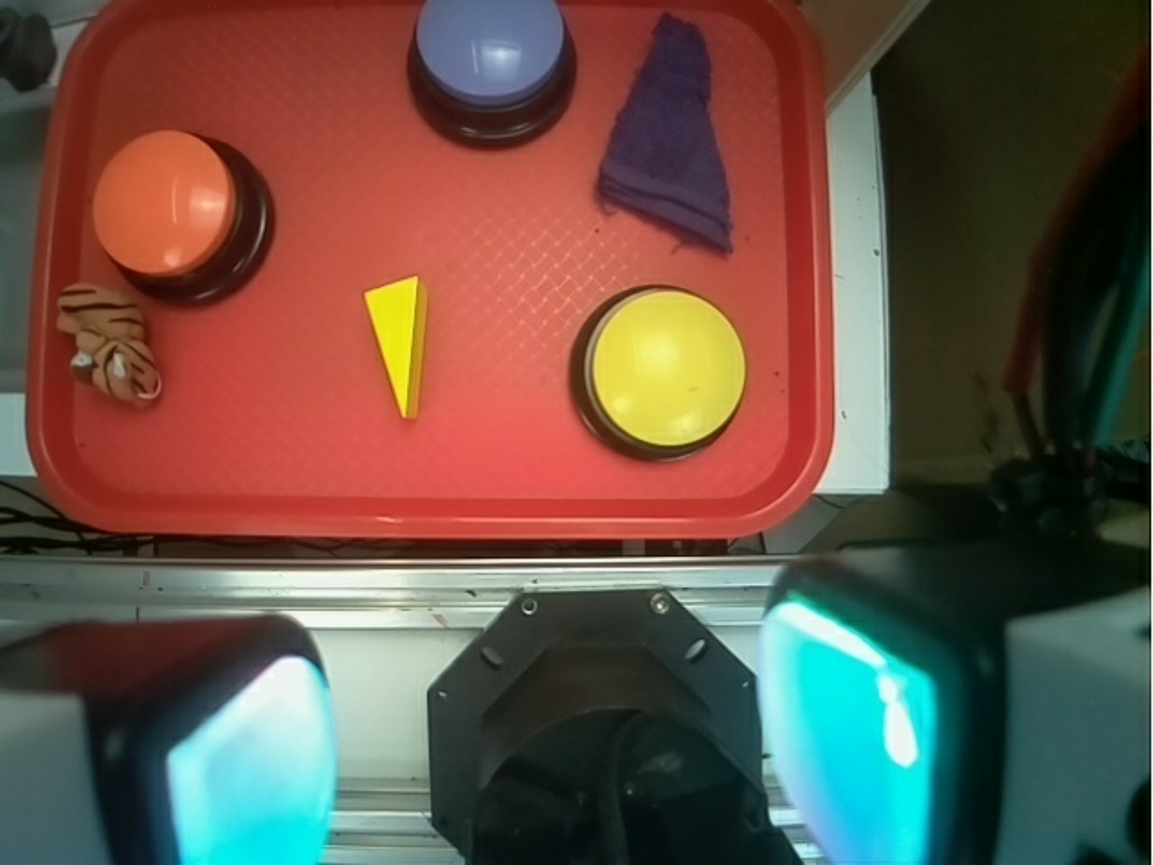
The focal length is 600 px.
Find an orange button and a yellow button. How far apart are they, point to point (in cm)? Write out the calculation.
Orange button: at (168, 209), depth ≈ 26.2 cm
Yellow button: at (665, 368), depth ≈ 26.2 cm
Difference across the image ≈ 23.8 cm
Depth difference = 26.2 - 26.2 = 0.0 cm
Distance = sqrt(difference across the image^2 + depth difference^2) = sqrt(23.8^2 + 0.0^2) = 23.8 cm
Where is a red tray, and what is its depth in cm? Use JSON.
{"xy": [272, 487], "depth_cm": 28.8}
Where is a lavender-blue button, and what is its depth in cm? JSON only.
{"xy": [490, 53], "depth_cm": 26.2}
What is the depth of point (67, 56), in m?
0.285
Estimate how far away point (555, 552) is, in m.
0.287
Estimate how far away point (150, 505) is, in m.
0.280
